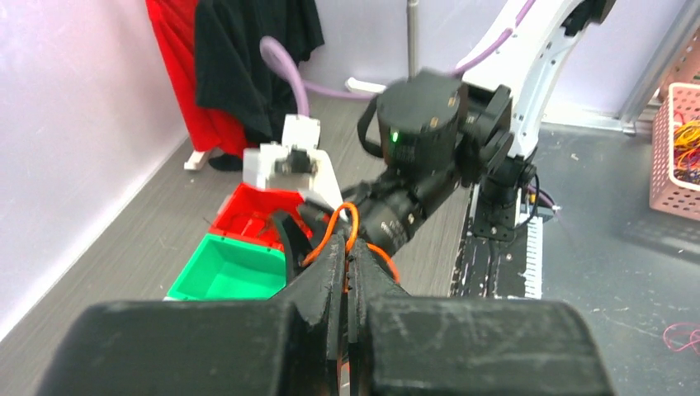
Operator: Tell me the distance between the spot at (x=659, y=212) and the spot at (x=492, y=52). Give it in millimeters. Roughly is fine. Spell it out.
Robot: five hundred forty-five millimetres
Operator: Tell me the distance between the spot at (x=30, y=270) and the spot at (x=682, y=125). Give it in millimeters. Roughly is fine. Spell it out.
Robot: one thousand two hundred fifty-nine millimetres
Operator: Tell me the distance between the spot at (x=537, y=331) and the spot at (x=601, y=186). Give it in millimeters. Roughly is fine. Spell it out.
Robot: eight hundred three millimetres
